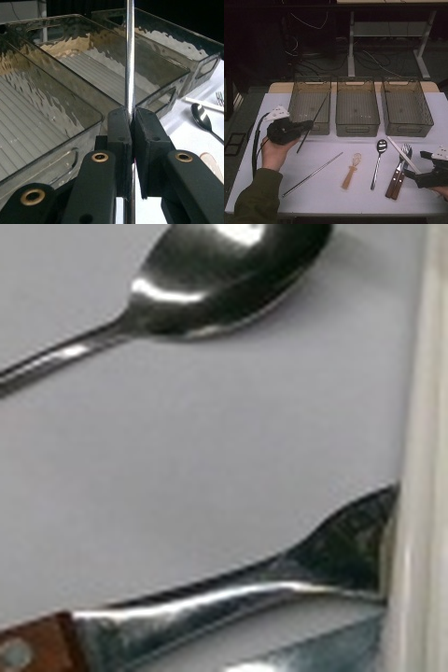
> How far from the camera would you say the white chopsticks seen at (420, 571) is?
Depth: 6.0 in.
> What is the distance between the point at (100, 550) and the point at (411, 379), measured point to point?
About 2.8 in apart.
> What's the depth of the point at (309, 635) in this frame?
Its depth is about 6.1 in.
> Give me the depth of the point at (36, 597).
Depth: 6.3 in.
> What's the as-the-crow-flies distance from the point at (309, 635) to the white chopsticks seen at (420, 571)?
Somewhere around 0.8 in.
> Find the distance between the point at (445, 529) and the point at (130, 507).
~2.2 in
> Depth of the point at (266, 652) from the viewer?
5.9 in or so.
